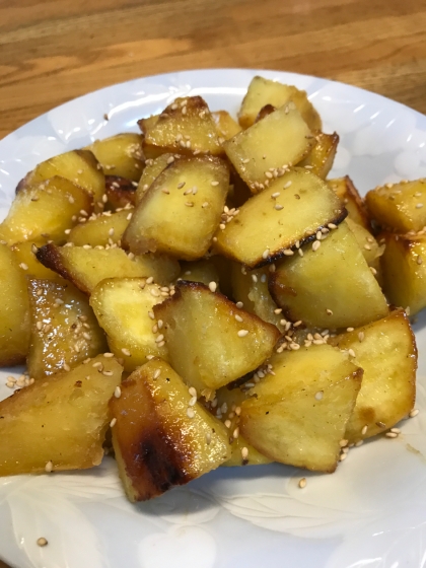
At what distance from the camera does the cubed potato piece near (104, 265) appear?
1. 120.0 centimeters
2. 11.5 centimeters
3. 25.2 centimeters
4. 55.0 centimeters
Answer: 3.
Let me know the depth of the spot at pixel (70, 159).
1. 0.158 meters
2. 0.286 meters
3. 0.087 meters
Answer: 2.
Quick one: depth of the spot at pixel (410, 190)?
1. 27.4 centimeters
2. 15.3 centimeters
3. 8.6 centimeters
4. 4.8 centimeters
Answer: 1.
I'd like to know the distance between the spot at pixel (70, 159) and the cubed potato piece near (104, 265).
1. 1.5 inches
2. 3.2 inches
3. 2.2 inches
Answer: 3.
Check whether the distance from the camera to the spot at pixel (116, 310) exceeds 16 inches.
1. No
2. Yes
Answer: 1.
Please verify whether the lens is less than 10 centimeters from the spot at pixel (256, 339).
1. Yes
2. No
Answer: 2.
